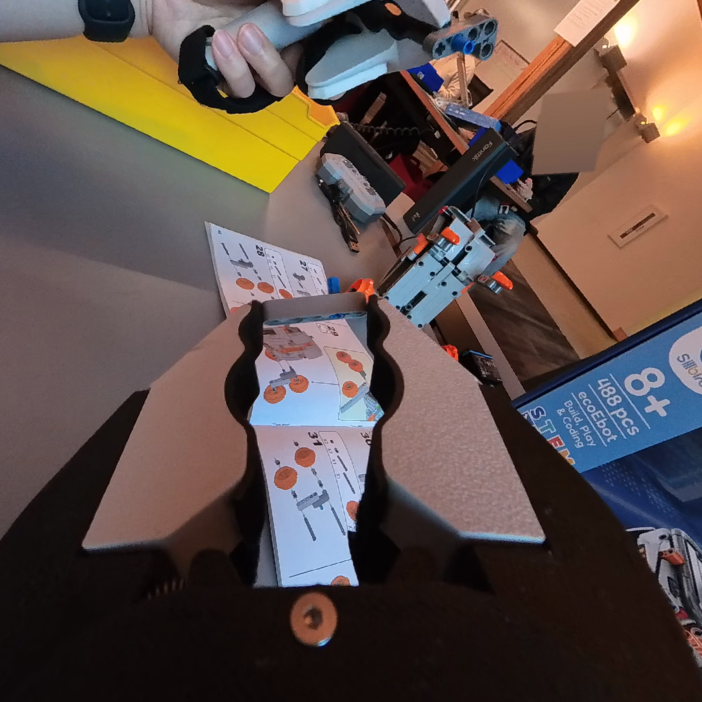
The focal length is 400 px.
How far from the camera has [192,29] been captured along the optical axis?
224 mm

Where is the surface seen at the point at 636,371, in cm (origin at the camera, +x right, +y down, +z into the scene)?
(18.6, 1.2, 28.4)

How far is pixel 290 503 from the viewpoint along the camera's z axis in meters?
0.224

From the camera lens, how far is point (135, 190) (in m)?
0.286

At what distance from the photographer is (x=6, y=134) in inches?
9.24

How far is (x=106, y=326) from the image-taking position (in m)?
0.211

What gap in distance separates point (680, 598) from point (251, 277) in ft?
1.120

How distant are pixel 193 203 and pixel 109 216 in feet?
0.272

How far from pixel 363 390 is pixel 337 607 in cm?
25.6

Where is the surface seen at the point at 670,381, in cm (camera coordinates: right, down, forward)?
(19.7, 1.8, 27.0)

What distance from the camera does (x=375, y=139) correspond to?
120.92 inches

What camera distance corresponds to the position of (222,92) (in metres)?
0.251

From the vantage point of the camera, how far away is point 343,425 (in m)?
0.294

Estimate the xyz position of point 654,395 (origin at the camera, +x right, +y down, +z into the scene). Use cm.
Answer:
(19.0, 2.7, 27.5)

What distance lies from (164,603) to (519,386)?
0.607m

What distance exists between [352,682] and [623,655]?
35mm

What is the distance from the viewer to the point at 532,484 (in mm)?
75
